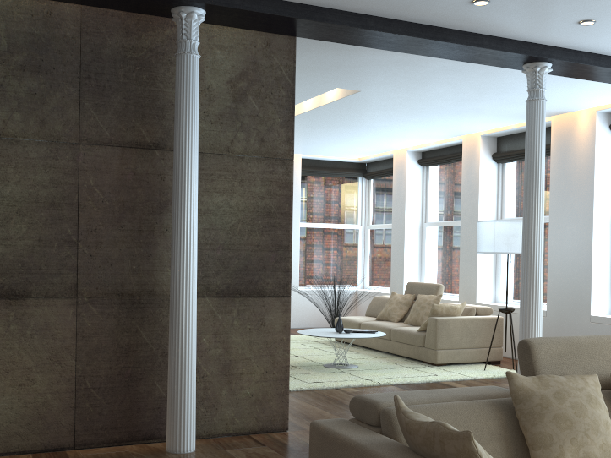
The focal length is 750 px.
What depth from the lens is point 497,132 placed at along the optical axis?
10.2m

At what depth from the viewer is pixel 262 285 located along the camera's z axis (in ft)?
17.7

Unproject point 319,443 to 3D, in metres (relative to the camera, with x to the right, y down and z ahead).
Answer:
(0.06, 0.91, 3.16)

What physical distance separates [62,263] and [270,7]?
7.08ft

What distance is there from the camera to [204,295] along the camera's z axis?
5.22 metres

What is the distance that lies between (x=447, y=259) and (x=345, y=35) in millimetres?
6731

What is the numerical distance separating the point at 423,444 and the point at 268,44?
11.8 feet

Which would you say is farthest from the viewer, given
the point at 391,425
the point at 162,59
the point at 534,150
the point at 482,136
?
the point at 482,136

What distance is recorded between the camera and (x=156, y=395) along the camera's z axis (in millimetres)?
5055

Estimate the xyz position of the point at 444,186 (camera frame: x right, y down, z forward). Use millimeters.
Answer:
(2171, -664, 11863)

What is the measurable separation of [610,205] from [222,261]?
5402 mm

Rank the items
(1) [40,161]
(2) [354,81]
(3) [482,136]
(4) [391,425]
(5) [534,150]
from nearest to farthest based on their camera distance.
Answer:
(4) [391,425] → (1) [40,161] → (5) [534,150] → (2) [354,81] → (3) [482,136]

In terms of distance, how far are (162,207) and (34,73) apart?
3.86 feet

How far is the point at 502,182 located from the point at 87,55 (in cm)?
709

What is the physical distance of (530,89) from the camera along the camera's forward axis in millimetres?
6213

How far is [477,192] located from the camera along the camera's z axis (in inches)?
414

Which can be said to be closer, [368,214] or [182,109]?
[182,109]

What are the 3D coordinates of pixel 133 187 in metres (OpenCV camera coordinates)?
(-1.15, -0.28, 5.02)

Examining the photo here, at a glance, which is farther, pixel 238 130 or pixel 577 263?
pixel 577 263

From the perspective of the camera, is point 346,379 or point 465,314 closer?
point 346,379

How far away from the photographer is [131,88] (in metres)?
5.03

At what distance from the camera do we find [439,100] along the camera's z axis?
819cm

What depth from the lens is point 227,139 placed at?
532 centimetres
